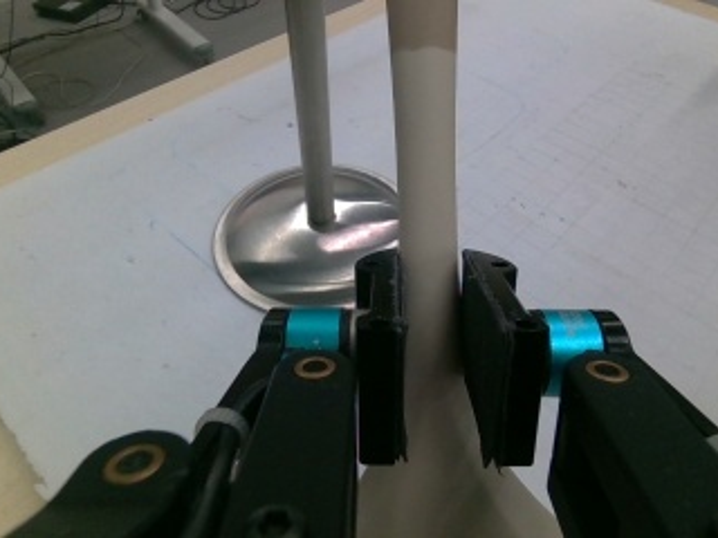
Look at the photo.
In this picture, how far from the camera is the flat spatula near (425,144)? I'd say 9.6 centimeters.
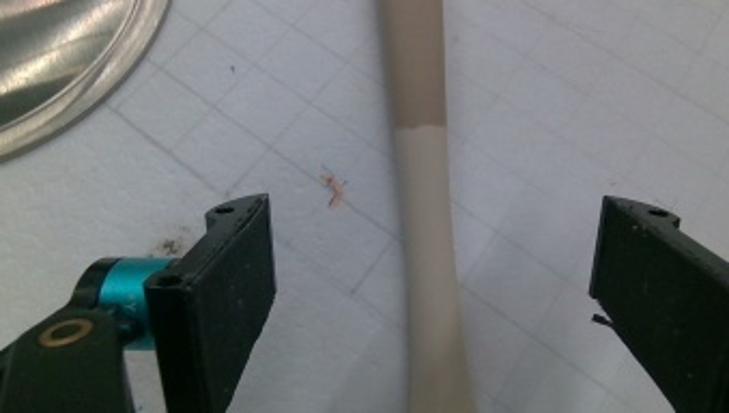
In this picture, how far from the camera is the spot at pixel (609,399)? I'd say 12.3 centimeters.
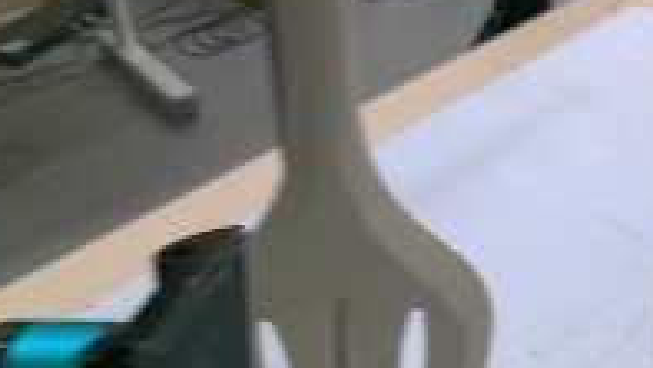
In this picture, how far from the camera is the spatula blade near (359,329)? I'd say 18.4 centimeters.
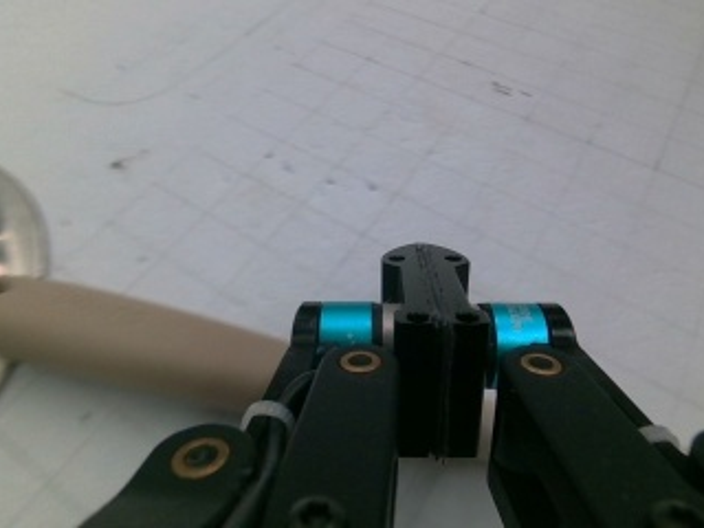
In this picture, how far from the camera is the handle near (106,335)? I'd say 11.5 centimeters.
